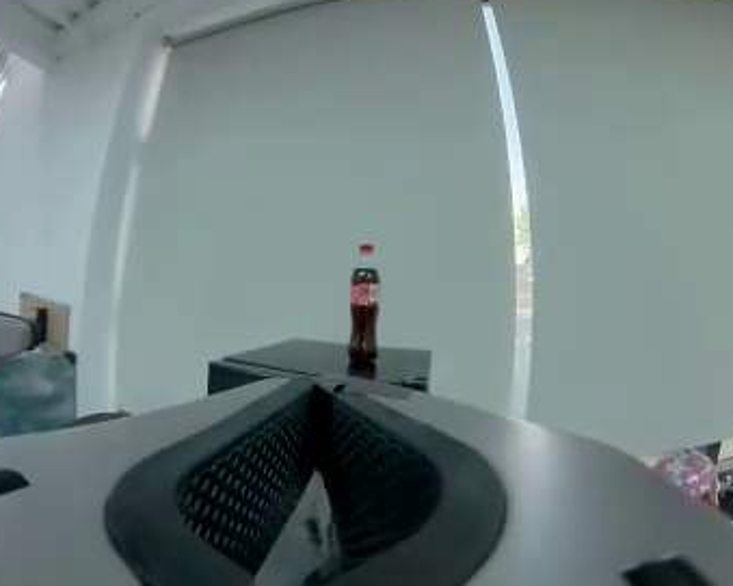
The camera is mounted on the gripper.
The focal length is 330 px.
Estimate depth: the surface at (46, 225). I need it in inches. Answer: 46.8 in.
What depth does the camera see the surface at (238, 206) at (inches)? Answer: 45.8 in.
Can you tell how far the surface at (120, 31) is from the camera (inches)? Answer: 44.1 in.
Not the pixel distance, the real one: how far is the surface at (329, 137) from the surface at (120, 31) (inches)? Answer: 59.3 in.
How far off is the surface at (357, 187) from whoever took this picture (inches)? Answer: 42.2 in.
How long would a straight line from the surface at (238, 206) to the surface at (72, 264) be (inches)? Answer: 34.1 in.
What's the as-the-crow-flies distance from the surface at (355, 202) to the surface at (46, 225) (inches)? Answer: 63.4 in.
